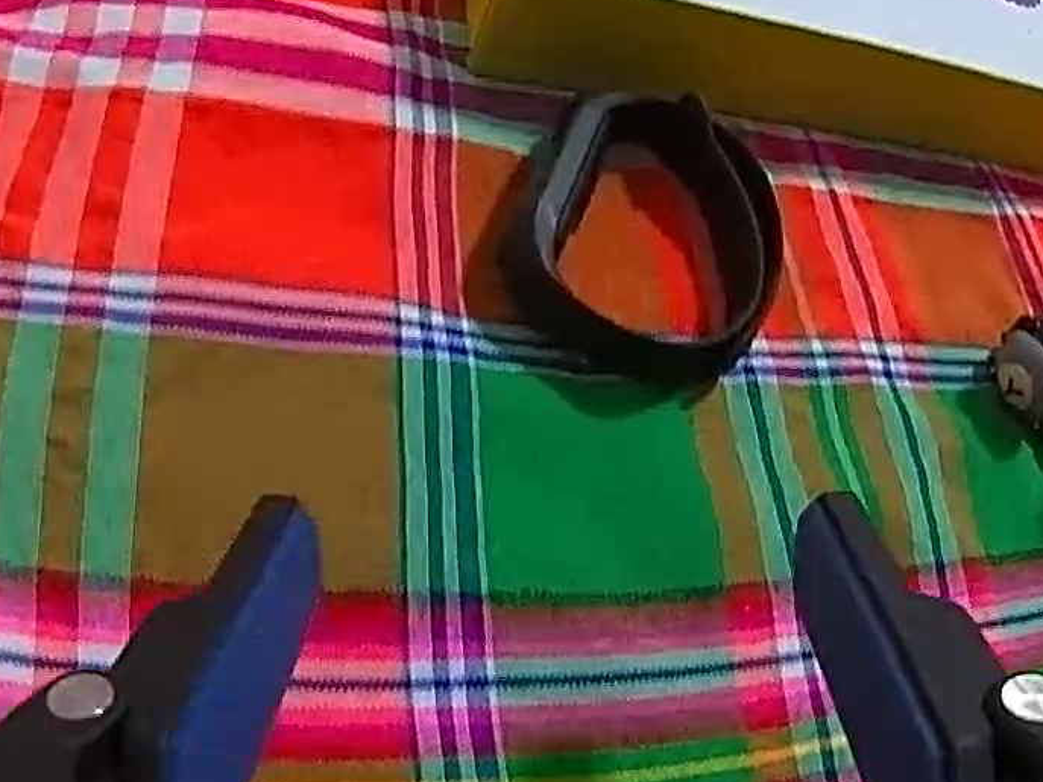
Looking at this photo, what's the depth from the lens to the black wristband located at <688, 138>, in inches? Roughly 8.0 in.
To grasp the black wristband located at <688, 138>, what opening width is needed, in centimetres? Roughly 5.4 cm.
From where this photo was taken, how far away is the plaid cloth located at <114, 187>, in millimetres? Roughly 161 mm.
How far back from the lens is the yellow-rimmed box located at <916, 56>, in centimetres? Roughly 21.3 cm.
